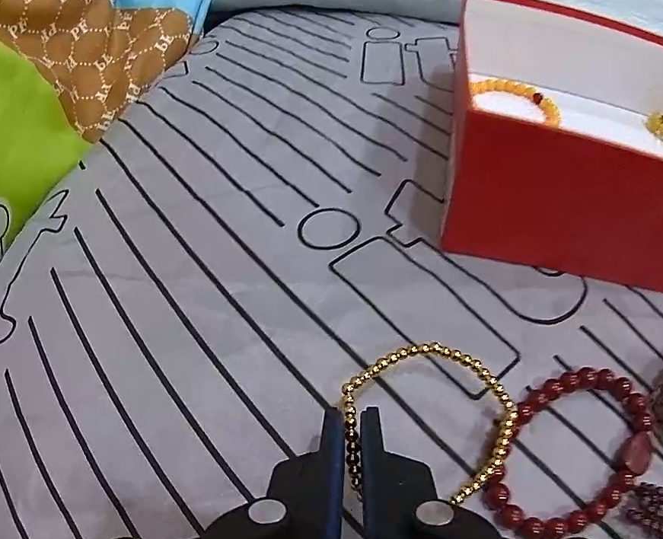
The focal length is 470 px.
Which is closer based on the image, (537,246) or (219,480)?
(219,480)

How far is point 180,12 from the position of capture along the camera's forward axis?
0.349 m

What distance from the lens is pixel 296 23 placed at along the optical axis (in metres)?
0.365

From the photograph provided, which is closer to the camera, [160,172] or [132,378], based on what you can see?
[132,378]

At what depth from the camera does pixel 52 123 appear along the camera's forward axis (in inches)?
10.67

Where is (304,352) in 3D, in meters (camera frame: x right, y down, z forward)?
(-0.009, 0.028, 0.160)

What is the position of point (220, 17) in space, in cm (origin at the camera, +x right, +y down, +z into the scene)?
(-10.8, -24.2, 39.6)

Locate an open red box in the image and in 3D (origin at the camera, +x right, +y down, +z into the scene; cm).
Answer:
(641, 231), at (11.8, -1.6, 15.1)

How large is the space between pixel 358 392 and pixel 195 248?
3.65 inches

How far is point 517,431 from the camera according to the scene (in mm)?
137

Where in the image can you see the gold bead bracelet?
[428, 361]

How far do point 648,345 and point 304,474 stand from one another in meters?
0.150

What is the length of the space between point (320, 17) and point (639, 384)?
37.5cm

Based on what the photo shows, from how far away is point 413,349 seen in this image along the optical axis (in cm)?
15.6

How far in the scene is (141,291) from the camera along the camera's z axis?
0.177 meters

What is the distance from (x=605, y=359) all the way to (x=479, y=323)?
0.052 meters

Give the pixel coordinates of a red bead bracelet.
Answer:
(572, 452)

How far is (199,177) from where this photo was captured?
0.222 meters

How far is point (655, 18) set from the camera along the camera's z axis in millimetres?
367

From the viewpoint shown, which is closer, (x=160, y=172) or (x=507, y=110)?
(x=160, y=172)
